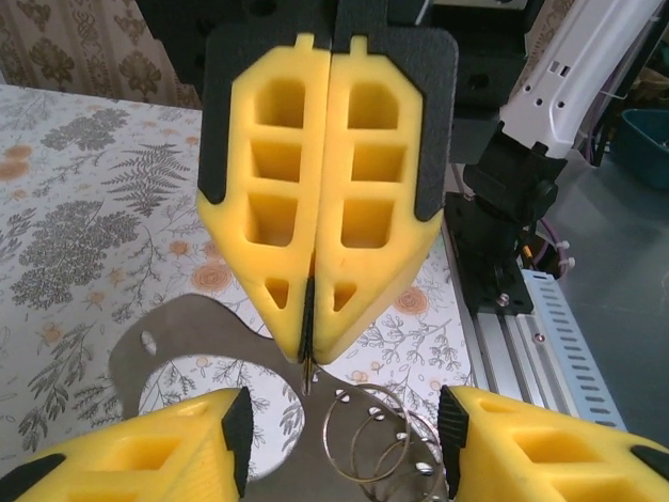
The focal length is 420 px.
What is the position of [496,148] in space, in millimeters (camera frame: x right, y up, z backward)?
(156, 98, -397)

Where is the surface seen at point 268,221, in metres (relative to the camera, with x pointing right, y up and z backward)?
(-0.015, 0.007, -0.093)

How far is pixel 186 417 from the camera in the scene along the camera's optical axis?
2.99 inches

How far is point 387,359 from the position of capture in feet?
1.24

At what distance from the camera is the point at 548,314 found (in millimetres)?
440

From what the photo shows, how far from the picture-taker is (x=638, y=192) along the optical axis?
25.64 inches

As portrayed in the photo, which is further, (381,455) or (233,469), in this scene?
(381,455)

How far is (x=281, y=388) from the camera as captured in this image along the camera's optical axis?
344 millimetres

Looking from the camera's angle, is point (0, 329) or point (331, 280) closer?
point (331, 280)

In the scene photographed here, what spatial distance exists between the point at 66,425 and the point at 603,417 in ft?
1.44

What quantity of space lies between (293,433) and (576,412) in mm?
249

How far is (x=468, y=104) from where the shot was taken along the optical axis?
12.5cm

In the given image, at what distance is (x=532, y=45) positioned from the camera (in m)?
0.64

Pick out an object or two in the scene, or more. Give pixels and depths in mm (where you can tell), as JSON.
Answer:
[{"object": "flat grey plate", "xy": [170, 339], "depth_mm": 365}, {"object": "keyring", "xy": [378, 445]}]

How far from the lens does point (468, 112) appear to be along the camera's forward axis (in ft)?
0.41

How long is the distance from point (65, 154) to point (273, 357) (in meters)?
0.41

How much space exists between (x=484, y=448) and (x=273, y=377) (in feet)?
0.99

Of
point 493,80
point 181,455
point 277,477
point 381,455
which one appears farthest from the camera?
point 381,455
